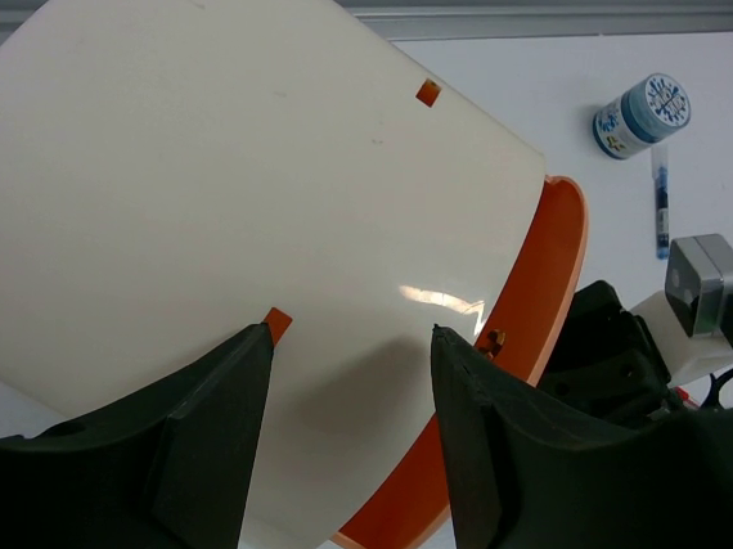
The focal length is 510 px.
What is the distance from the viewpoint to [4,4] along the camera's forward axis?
39.1 centimetres

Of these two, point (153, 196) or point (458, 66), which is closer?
point (153, 196)

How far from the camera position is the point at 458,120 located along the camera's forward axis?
179 millimetres

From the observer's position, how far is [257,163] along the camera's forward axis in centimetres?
15.6

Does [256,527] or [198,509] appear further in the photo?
[256,527]

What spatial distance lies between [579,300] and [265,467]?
0.216 meters

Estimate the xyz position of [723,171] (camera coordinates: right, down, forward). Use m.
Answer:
(0.443, -0.128, 0.617)

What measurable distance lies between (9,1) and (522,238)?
1.458 ft

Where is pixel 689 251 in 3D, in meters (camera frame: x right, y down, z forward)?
(0.160, -0.012, 0.247)

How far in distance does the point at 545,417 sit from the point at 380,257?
0.296 ft

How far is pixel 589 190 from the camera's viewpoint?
0.534m

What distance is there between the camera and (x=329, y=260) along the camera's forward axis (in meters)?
0.159

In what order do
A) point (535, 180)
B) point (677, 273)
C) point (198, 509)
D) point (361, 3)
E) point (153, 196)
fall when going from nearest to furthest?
point (198, 509) < point (153, 196) < point (535, 180) < point (677, 273) < point (361, 3)

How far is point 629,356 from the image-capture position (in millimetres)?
251

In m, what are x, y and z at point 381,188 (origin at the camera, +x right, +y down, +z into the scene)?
(0.005, -0.028, 0.165)

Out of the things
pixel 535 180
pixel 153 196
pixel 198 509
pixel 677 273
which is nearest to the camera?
pixel 198 509

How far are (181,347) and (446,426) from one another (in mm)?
83

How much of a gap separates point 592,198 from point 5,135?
0.521m

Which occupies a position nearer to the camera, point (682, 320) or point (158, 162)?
point (158, 162)

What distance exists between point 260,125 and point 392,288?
66 mm

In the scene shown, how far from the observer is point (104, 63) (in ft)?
0.491

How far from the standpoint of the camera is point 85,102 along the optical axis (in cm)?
14.7

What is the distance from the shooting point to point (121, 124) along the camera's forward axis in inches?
5.85
